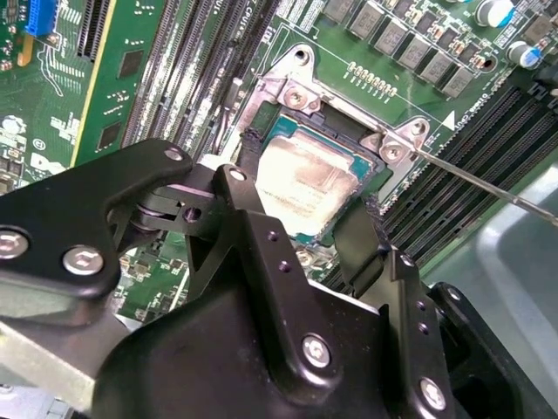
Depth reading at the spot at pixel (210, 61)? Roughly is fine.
It's 13 cm away.

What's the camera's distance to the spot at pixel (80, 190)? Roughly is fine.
Its depth is about 7 cm.

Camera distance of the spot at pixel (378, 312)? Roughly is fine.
10 cm or so.

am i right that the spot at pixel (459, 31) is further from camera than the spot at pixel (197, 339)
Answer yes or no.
yes

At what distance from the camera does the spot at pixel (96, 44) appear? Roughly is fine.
About 12 cm from the camera.

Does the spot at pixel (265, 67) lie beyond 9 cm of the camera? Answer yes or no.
yes

